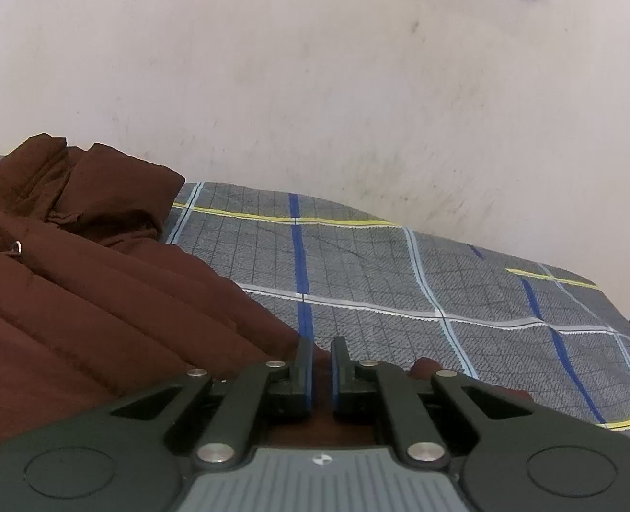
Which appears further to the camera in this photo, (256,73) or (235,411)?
(256,73)

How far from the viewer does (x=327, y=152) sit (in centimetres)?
34.9

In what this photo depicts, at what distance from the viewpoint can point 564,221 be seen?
1.269 feet

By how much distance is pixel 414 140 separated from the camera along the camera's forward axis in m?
0.344

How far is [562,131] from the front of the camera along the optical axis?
1.092 ft

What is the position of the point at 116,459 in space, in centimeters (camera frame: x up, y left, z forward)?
(-3.5, 3.6, 4.9)

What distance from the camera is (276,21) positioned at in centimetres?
28.6

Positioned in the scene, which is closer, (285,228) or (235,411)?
(235,411)

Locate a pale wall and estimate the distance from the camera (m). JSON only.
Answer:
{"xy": [325, 86], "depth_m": 0.317}

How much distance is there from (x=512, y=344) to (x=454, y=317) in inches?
1.76

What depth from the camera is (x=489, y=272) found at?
27.9 centimetres

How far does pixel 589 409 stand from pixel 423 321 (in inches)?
4.97

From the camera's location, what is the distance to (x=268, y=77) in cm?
31.1

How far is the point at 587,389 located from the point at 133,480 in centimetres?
25.1

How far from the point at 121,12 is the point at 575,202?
22.53 inches

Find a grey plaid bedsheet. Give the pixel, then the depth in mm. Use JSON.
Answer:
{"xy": [421, 288], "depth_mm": 242}

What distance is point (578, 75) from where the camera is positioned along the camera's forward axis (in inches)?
11.77

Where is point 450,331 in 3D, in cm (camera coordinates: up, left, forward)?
(-4.5, -8.2, 20.4)

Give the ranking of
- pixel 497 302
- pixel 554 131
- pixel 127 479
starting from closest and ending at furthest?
pixel 127 479 < pixel 497 302 < pixel 554 131

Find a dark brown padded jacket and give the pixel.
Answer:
(62, 297)
